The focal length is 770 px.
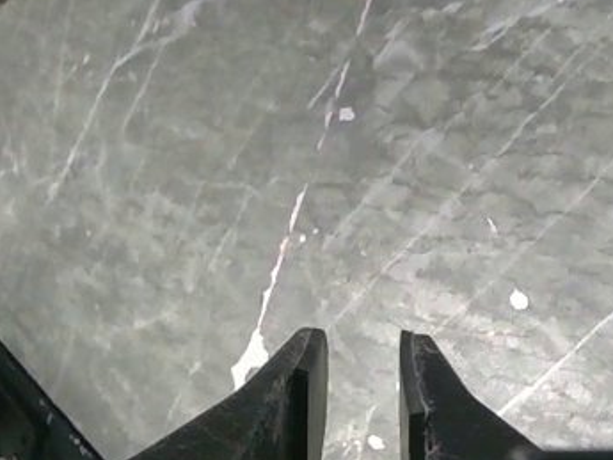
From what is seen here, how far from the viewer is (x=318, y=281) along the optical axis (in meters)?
0.351

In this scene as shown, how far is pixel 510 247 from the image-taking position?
0.283 metres

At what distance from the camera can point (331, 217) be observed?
1.130 feet

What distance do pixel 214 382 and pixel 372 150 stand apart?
0.508 feet

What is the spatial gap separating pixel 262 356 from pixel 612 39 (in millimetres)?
216

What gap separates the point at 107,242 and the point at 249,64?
150 millimetres

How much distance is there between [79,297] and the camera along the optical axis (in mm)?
487

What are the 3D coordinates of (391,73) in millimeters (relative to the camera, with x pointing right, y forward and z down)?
(36, 319, -65)

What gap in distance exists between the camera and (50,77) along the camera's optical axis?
500 millimetres

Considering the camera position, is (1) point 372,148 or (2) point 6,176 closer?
(1) point 372,148

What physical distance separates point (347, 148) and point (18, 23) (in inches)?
11.56

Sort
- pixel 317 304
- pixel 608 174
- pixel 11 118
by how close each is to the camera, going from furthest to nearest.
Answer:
pixel 11 118, pixel 317 304, pixel 608 174

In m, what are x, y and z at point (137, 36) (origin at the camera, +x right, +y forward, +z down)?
(-0.091, 0.439, -0.106)

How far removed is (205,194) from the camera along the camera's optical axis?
1.323ft

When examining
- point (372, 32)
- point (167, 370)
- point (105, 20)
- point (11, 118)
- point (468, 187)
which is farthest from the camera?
point (11, 118)

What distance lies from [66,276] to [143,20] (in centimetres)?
16.6

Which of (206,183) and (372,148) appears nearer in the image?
(372,148)

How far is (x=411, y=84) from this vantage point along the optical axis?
31.3 centimetres

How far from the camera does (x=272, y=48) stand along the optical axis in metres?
0.367

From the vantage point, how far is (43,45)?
1.658ft

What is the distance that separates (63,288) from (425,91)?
0.291 meters

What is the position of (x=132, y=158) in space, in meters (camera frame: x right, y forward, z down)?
(-0.096, 0.444, -0.039)

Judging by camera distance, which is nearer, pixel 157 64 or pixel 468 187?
pixel 468 187
